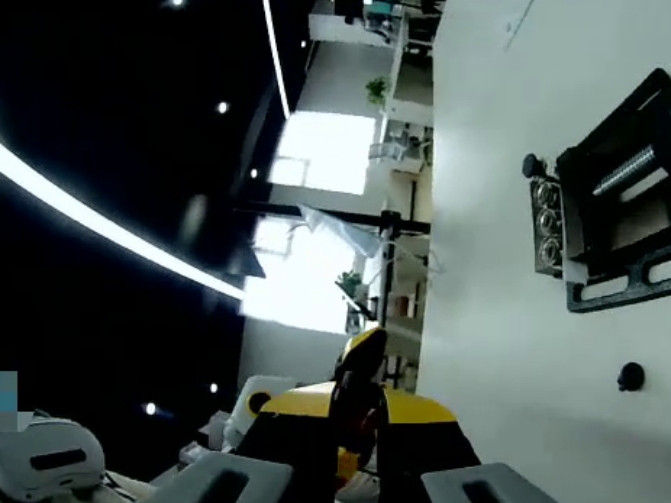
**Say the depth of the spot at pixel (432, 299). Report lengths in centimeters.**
66.6

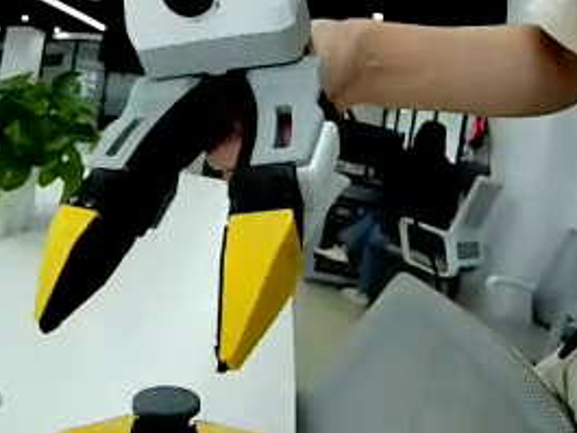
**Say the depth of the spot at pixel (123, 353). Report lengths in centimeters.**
44.8

